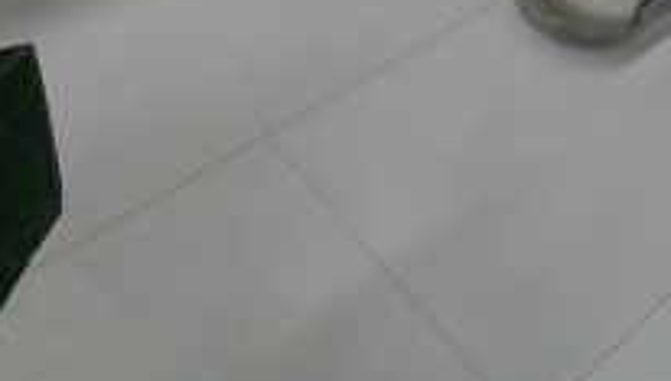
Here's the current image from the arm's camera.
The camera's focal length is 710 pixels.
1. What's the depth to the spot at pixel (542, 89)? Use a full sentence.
From the viewpoint of this photo, the spot at pixel (542, 89) is 0.193 m away.
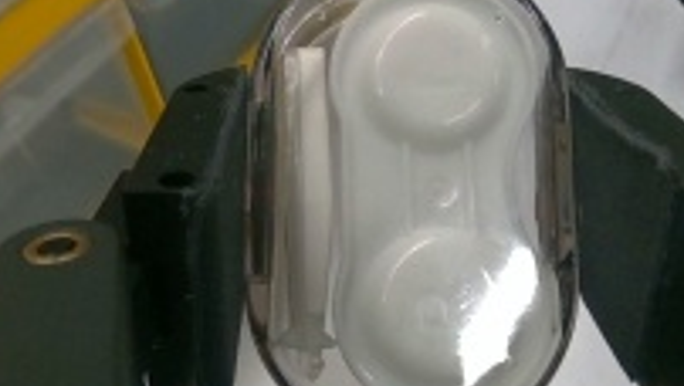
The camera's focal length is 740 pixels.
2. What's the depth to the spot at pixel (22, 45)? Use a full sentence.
From the viewpoint of this photo, the spot at pixel (22, 45) is 0.237 m away.
